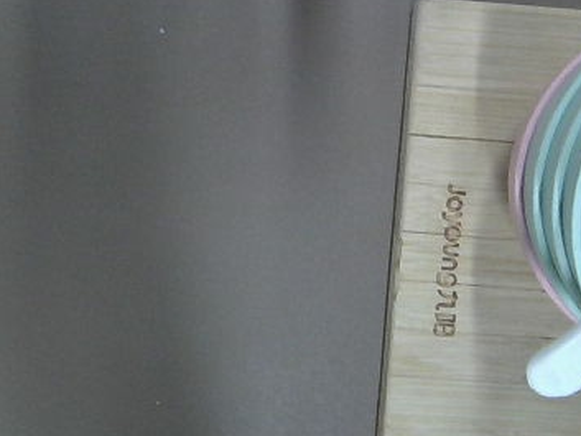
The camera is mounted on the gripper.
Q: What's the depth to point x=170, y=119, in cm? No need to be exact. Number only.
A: 36
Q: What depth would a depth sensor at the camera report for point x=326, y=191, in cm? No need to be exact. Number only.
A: 36
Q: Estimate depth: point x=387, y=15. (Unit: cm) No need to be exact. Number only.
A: 35
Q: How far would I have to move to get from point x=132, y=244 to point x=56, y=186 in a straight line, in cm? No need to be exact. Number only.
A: 4
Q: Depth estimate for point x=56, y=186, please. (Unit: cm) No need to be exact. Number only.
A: 36
